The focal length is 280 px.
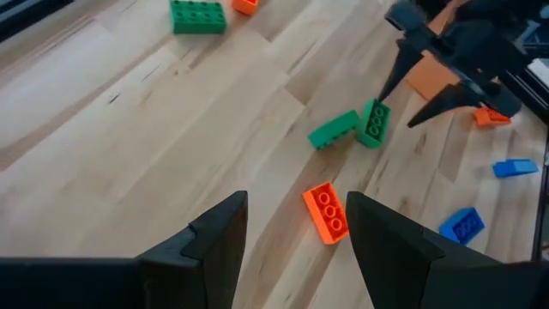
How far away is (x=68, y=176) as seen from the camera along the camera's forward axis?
0.848 ft

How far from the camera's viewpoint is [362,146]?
0.40 meters

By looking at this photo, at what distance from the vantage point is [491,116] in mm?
494

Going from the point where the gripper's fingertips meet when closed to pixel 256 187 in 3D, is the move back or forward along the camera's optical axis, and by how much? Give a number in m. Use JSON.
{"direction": "forward", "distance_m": 0.214}

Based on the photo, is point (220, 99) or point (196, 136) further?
point (220, 99)

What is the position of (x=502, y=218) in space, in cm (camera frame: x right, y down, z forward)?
(37.9, 10.2, 46.0)

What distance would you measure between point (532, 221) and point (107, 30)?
2.339 ft

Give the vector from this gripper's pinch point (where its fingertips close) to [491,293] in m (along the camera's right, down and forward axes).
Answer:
(0.025, 0.003, -0.065)

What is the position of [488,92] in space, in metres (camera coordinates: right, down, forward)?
(0.241, -0.074, 0.313)

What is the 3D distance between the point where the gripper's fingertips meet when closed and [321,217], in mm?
217

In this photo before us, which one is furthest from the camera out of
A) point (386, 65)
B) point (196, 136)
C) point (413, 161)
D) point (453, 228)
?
point (386, 65)

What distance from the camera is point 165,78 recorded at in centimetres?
32.0

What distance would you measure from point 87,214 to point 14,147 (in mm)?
88

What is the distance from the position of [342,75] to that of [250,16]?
0.521 ft

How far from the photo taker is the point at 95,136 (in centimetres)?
27.6

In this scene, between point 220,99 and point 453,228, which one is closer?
point 220,99

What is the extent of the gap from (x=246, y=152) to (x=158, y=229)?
0.13 metres

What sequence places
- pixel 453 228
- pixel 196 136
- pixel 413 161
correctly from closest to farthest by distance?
pixel 196 136
pixel 453 228
pixel 413 161

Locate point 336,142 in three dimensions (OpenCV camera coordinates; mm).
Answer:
(83, -20, 382)

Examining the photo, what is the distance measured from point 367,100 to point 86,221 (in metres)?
0.39

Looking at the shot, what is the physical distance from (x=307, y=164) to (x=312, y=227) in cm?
7.8

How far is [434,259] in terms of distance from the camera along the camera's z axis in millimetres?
59

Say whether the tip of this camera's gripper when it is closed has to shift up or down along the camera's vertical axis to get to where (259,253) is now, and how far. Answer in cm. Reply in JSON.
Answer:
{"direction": "down", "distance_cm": 8.7}

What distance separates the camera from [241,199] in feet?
0.31

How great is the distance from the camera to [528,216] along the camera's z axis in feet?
1.59

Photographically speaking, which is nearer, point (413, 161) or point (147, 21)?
point (147, 21)

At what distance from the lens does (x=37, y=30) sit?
282 millimetres
